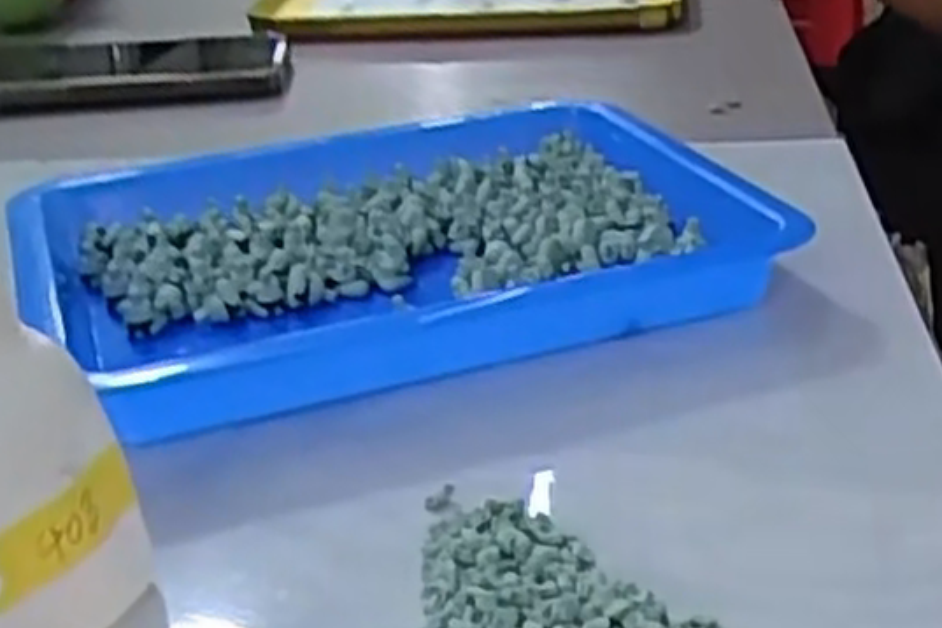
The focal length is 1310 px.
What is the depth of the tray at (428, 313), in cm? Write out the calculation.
Opposite edges: (37, 329), (778, 197)
Actual span ≈ 23.9 cm
Span in pixels = √((778 - 37)² + (329 - 197)²) = 753 px
Distance = focal length · actual span / span in pixels = 1310 · 23.9 / 753 = 41.6 cm
